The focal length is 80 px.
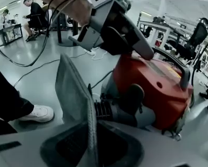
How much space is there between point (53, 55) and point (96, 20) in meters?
1.173

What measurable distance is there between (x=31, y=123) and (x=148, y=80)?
0.671 meters

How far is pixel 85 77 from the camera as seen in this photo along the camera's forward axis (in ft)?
2.555

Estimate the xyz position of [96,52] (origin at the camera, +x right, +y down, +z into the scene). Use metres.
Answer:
(-0.115, -0.533, 1.284)

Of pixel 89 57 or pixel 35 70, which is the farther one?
pixel 89 57

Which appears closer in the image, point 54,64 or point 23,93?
point 23,93

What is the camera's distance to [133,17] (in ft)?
17.704

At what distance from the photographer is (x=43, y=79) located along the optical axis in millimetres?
644

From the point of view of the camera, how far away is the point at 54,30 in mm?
2394

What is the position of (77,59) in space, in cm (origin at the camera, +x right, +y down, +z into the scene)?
(-35.6, -32.3, 99.6)

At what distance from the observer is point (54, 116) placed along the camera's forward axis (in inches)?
18.03

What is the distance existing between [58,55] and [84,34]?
3.568 ft

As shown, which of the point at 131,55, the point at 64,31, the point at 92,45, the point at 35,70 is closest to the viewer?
the point at 92,45

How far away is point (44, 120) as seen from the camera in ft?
1.305

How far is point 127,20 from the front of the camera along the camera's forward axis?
12.0cm

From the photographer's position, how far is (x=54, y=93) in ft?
1.880

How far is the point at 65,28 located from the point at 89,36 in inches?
144.57

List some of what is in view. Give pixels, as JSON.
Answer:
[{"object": "grey dust bag", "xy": [75, 104]}]
